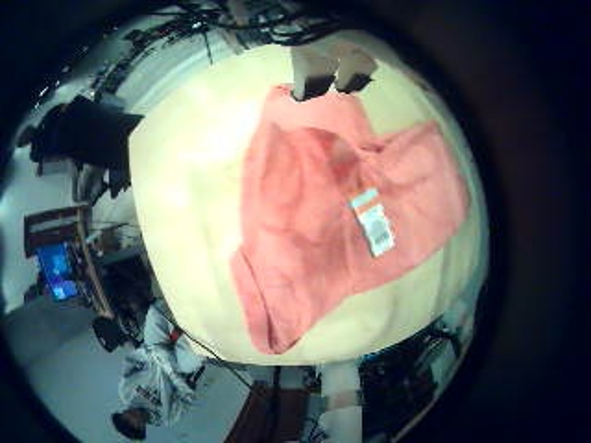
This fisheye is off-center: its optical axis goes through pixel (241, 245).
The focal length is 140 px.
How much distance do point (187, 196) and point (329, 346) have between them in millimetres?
422

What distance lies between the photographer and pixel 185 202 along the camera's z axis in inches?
10.16

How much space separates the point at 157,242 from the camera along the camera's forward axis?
1.034ft

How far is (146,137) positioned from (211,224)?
0.335 meters

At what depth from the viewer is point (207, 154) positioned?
220 millimetres

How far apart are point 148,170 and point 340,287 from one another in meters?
0.461

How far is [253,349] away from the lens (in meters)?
0.281

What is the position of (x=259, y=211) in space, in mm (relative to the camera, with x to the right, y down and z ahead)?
(20, -38, 151)

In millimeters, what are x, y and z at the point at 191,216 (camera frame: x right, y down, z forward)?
(-99, -57, 260)

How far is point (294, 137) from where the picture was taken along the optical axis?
0.501 feet

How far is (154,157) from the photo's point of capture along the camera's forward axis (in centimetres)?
26.9

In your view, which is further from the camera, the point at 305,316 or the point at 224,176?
the point at 224,176

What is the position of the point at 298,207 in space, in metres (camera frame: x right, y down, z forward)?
(0.070, -0.047, 0.159)

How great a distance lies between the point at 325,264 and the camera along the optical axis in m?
0.139

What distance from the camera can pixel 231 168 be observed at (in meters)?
0.211

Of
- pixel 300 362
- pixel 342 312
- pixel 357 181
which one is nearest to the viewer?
pixel 357 181

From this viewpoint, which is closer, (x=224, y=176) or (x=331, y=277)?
(x=331, y=277)

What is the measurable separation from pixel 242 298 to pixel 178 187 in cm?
24.9

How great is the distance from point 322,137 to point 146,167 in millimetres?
387

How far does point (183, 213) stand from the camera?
0.266 m

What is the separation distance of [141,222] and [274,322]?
1.299ft

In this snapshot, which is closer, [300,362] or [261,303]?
[261,303]

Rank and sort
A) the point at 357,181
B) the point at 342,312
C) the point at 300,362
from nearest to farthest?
the point at 357,181, the point at 342,312, the point at 300,362
